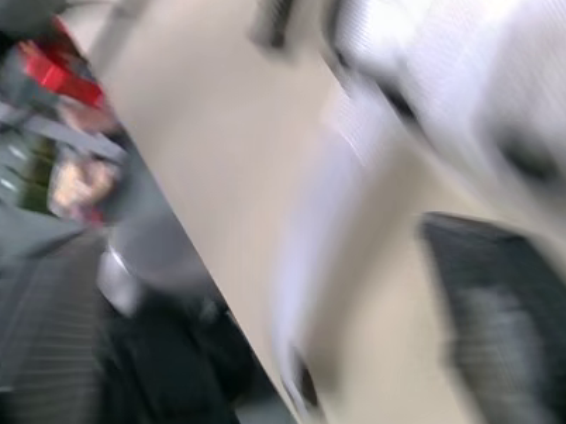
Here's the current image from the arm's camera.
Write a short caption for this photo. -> Blurry, tilted view of a beige tabletop
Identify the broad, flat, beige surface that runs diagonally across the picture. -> It looks like a tabletop.
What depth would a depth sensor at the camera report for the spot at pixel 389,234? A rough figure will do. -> Approximately 17 cm.
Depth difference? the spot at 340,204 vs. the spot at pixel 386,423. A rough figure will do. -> Approximately 3 cm.
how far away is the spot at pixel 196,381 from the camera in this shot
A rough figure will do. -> Approximately 37 cm.
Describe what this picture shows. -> A very blurry, tilted view shows a beige tabletop with white and dark objects on it, and a jumble of dark, red and other coloured things beyond its edge.
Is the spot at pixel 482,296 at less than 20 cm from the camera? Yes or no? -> Yes.
